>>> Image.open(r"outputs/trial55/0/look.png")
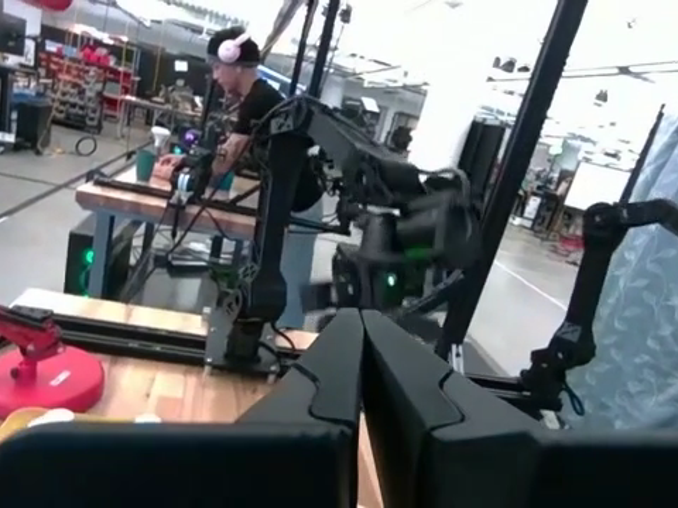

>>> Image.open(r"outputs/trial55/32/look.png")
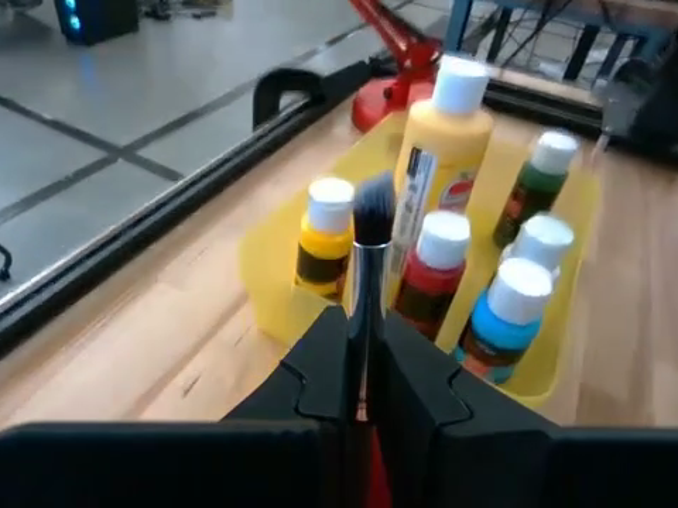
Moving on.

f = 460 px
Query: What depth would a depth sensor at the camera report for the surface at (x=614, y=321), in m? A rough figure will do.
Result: 0.4 m.
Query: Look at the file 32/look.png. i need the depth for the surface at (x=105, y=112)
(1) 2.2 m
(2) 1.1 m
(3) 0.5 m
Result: (1)
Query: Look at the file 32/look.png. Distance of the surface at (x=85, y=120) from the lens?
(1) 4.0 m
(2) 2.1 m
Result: (2)
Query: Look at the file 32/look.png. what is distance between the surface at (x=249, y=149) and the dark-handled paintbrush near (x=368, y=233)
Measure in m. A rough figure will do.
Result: 0.4 m.
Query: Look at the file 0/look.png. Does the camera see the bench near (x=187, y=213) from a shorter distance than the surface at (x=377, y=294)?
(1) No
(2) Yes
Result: (1)
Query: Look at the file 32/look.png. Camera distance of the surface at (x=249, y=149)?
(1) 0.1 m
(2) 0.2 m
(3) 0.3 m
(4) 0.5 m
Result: (4)
